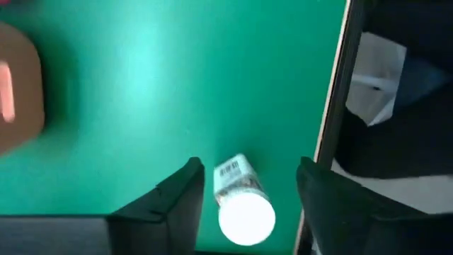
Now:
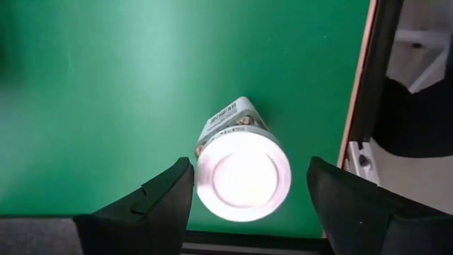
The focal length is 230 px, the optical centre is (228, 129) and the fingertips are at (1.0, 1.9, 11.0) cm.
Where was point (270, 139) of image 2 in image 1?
[266, 198]
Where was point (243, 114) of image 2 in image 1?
[246, 178]
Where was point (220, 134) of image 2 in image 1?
[234, 194]
